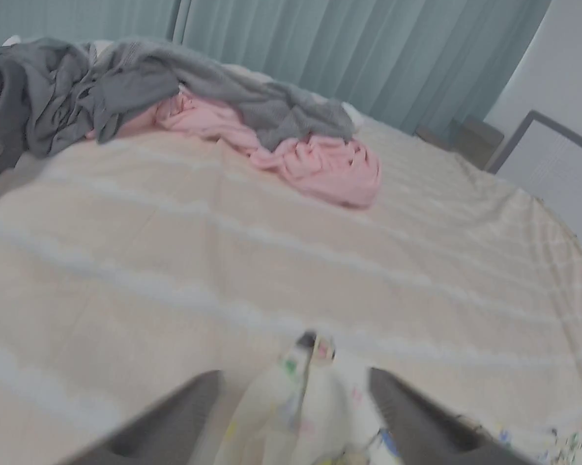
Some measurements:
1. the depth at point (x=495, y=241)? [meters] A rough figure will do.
Estimated at 0.43 meters.
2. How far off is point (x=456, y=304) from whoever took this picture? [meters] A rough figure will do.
Its depth is about 0.23 meters.
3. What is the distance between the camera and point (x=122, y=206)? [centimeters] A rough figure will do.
It's about 18 centimeters away.
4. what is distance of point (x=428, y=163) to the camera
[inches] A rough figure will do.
29 inches from the camera.
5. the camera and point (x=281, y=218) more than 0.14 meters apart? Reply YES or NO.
YES.
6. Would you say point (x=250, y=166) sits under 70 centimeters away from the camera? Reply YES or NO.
YES.
